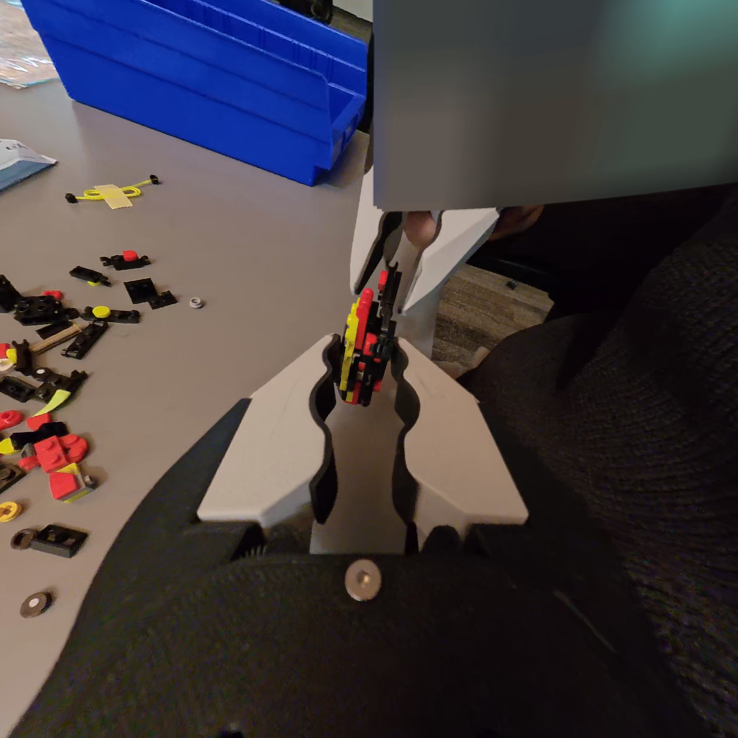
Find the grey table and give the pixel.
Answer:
(223, 247)

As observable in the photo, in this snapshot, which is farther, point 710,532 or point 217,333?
point 217,333

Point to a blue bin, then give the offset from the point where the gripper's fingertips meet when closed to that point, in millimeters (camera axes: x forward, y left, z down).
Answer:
(200, 80), offset (137, 158, -256)

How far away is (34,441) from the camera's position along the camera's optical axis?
147mm

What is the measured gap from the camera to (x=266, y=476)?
7.1 cm

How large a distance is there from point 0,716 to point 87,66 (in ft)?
1.560

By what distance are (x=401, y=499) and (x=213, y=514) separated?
0.043 metres

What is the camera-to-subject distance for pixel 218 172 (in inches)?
12.73

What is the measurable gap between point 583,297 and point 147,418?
1.164ft

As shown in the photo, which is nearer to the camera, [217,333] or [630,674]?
[630,674]

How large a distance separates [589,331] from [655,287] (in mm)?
63

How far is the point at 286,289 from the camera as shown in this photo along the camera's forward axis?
0.254 metres

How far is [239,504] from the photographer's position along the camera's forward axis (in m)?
0.065

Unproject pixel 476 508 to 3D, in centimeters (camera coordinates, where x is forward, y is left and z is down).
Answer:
(6.5, -2.2, 2.9)

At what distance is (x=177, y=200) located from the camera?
28.2 centimetres

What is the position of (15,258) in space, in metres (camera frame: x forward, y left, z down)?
(0.204, 0.233, -0.073)

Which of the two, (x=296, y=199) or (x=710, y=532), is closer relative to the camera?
(x=710, y=532)

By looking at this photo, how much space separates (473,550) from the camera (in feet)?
0.208

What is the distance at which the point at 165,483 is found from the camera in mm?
69
